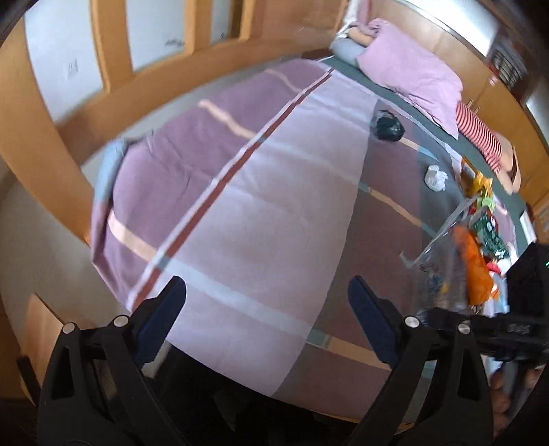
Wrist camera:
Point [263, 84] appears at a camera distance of 13 inches.
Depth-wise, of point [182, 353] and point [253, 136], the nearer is point [182, 353].
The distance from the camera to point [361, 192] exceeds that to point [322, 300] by 3 inches.
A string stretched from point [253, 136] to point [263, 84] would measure 6 inches.
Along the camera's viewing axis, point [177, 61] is 8 inches out.
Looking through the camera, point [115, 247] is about 7 inches away.
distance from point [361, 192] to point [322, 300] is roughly 6 inches
